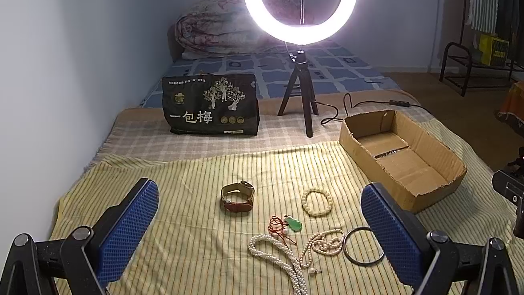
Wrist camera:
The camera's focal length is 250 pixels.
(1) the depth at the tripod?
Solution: 57.9 cm
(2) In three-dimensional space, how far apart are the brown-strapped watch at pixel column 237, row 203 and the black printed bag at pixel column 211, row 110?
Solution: 26.2 cm
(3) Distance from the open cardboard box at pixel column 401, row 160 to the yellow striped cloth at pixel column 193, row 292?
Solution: 46.8 cm
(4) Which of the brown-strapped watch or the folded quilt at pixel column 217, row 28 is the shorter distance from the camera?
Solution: The brown-strapped watch
